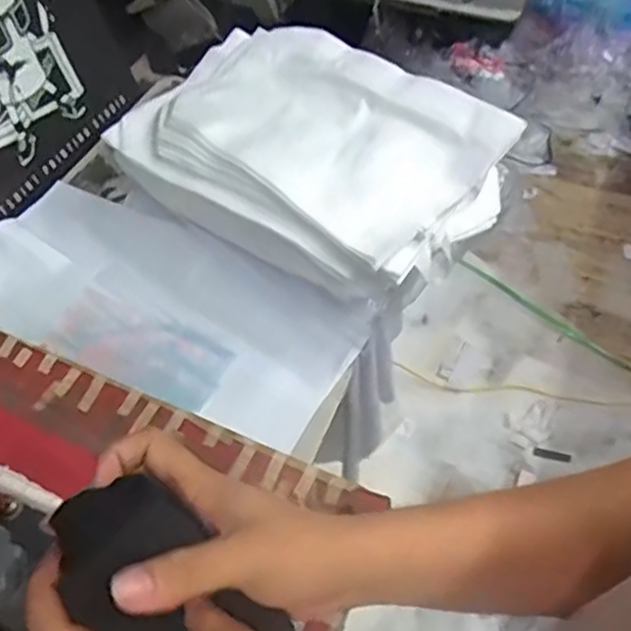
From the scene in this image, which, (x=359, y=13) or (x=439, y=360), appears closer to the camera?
(x=359, y=13)

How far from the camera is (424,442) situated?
5.255 feet

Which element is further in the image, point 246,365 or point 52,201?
point 52,201

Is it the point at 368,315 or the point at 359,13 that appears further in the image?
the point at 359,13

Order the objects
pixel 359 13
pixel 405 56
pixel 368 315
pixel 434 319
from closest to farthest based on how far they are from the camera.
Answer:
pixel 368 315
pixel 359 13
pixel 434 319
pixel 405 56

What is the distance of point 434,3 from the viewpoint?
1.387 metres

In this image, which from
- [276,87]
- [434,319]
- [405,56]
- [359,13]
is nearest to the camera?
[276,87]

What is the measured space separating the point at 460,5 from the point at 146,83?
0.660 m

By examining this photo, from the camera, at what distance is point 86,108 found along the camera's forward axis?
1110 mm

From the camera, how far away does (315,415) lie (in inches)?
32.91

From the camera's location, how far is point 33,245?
959mm

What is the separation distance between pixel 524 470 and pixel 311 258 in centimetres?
100.5

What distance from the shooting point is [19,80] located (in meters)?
1.005

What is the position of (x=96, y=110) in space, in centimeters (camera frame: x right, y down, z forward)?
(-36.7, -34.4, 112.9)

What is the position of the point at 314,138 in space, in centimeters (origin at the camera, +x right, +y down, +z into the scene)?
(-0.2, -22.8, 86.5)

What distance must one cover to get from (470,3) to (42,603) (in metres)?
1.421

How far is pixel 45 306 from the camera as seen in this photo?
901 millimetres

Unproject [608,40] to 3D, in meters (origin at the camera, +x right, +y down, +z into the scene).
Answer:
(0.996, -0.935, 2.284)

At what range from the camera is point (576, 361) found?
175.7 centimetres

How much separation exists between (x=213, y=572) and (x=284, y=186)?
581 millimetres

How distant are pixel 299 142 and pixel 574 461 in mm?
1093

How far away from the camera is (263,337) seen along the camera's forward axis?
2.865ft

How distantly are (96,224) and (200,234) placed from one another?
16.9cm
